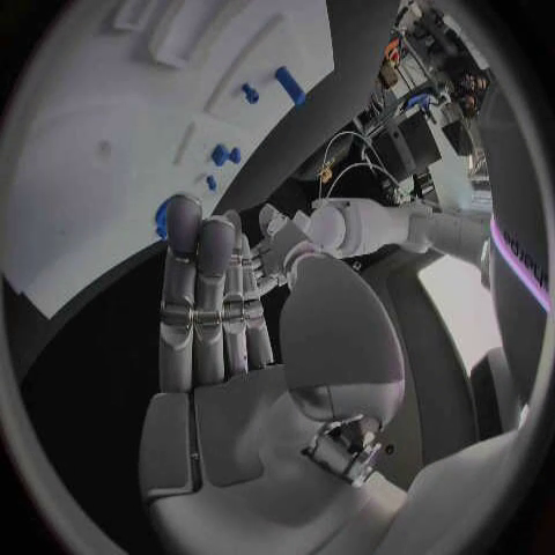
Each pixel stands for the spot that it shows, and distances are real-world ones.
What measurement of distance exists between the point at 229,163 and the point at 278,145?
0.483ft

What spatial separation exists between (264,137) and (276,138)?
0.187 feet

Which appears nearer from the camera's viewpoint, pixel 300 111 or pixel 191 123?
pixel 191 123

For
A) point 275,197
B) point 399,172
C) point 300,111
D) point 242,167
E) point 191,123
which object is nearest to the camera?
point 191,123

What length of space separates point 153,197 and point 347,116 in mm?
593

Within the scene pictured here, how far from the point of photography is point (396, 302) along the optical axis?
5.512 ft

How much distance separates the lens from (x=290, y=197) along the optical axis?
2.05m

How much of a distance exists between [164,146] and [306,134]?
39.2 centimetres

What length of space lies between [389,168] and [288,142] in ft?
3.41

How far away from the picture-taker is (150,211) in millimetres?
183

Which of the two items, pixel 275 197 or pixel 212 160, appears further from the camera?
pixel 275 197

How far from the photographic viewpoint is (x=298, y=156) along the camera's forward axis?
1.681 feet

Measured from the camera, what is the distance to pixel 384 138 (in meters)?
0.79

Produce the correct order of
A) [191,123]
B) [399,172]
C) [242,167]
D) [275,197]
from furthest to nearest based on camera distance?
1. [275,197]
2. [399,172]
3. [242,167]
4. [191,123]

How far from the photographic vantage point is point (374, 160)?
0.92 m

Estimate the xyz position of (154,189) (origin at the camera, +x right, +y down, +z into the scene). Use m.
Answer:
(-0.157, -0.093, 0.157)

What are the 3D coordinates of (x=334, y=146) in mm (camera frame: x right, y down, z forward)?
(558, -948, 1158)

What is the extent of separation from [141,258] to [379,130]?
58.56 inches

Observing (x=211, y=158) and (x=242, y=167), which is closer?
(x=211, y=158)

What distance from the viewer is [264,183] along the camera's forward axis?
0.53 meters

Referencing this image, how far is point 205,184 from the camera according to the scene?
0.833 feet

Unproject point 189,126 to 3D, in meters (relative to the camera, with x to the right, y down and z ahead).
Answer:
(-0.092, -0.131, 0.124)

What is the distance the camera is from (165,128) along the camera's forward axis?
105 mm
